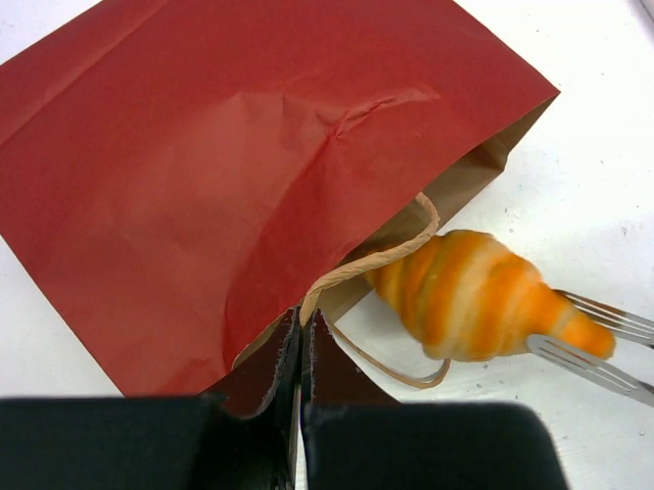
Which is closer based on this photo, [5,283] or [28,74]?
[28,74]

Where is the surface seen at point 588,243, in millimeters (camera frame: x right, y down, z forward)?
(219, -4, 340)

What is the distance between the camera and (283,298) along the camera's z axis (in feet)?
0.659

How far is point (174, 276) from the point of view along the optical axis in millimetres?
223

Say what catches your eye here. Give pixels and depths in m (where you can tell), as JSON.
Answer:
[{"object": "tan handle", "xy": [378, 260]}, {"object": "bread", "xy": [470, 296], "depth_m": 0.214}, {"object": "bag", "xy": [205, 174], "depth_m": 0.228}]

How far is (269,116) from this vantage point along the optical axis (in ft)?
0.744

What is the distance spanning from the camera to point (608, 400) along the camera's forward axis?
30.1 cm

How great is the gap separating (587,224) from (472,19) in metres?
0.207

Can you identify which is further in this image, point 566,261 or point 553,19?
point 553,19

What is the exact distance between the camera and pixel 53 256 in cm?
22.1

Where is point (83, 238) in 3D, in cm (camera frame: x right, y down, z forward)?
(-14.2, -0.6, 22.4)

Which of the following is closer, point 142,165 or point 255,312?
point 255,312

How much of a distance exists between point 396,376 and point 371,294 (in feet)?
0.810

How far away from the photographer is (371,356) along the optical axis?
0.317 ft

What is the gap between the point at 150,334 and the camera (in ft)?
0.717

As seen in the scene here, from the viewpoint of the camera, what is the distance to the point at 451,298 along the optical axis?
216 millimetres

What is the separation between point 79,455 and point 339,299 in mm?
293

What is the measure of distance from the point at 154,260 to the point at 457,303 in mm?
170
